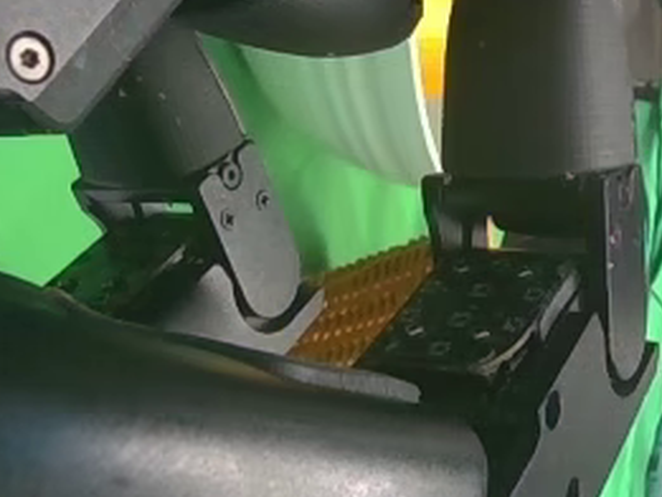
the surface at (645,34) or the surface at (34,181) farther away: The surface at (645,34).
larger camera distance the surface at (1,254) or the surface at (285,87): The surface at (285,87).
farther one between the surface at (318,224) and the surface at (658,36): The surface at (658,36).
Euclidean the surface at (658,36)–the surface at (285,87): 213.0cm.
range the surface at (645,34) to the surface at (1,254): 223.9cm.
